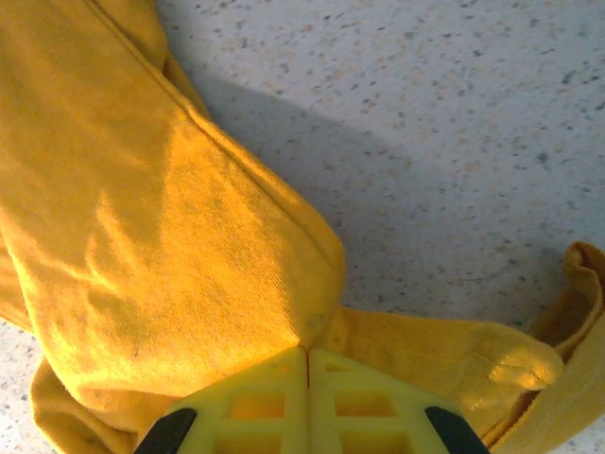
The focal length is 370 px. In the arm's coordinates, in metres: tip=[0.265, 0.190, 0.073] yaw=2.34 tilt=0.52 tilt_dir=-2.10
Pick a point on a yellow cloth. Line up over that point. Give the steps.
Yellow cloth: at (164, 264)
Where the gripper would land: (317, 350)
Gap right in the image ≈ -0.054 m
Gap up in the image ≈ 0.025 m
Image right, in the arm's axes = (cos(yaw), sin(yaw)) = (cos(2.34), sin(2.34)) = (-0.696, 0.718)
Image up, in the arm's axes = (-sin(yaw), cos(yaw)) = (-0.718, -0.696)
Move = gap right · image right + gap up · image up = -0.054 · (-0.696, 0.718) + 0.025 · (-0.718, -0.696) = (0.020, -0.056) m
Target = tip + move = (0.265, 0.190) + (0.020, -0.056) = (0.285, 0.134) m
Length of the move = √(0.020² + (-0.056)²) = 0.059 m
Lined up to begin with (within 0.02 m)? 0.059 ≥ 0.02, so no
